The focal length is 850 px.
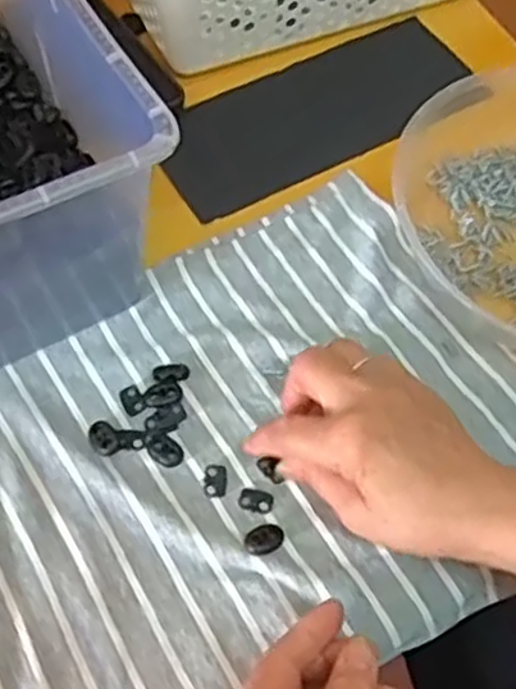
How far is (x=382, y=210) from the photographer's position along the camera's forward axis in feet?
1.84

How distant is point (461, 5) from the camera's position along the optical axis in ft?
2.24

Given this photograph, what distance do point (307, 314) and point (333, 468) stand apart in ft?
0.45

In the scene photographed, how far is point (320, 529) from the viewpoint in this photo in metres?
0.46

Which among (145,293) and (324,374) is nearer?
(324,374)

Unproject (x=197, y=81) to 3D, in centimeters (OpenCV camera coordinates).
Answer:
(-4.4, -19.4, 63.3)

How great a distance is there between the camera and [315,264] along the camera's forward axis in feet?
1.80

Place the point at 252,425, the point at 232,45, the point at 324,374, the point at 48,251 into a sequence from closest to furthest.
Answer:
the point at 324,374 → the point at 252,425 → the point at 48,251 → the point at 232,45

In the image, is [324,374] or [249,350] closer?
[324,374]

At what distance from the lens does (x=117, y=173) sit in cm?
39.5

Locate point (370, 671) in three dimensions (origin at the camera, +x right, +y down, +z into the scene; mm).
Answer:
(49, 143, 372)

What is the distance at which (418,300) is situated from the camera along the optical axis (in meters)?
0.53

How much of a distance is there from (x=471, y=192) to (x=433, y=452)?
0.24m

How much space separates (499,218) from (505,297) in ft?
0.22

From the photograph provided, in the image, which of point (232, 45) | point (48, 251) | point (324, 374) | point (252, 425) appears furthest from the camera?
point (232, 45)

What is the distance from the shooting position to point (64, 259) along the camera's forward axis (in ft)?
1.75

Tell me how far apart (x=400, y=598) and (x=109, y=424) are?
0.18m

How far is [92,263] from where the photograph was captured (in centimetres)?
52.9

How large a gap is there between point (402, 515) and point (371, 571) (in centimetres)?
6.1

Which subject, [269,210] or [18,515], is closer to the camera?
[18,515]

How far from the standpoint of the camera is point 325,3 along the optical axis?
0.63 metres

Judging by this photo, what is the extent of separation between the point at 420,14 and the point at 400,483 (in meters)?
0.43

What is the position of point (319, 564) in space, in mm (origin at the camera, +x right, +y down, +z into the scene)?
(32, 115, 448)
